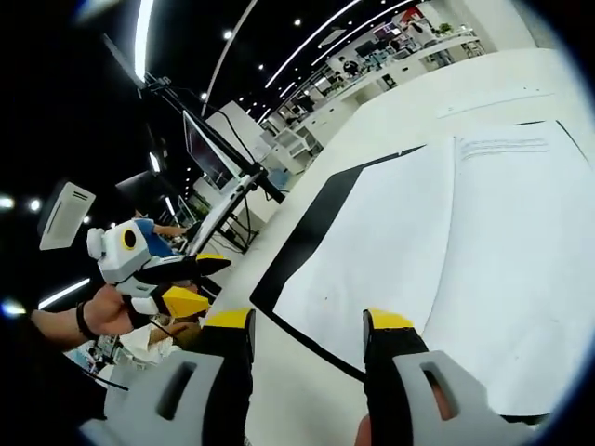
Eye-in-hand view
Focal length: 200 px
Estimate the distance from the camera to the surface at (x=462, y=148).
Roughly 173 millimetres
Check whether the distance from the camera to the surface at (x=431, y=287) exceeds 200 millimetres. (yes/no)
No
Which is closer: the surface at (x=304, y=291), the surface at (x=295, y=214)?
The surface at (x=304, y=291)
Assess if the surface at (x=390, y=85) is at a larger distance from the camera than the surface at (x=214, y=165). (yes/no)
Yes
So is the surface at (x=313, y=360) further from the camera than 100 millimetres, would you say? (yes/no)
Yes
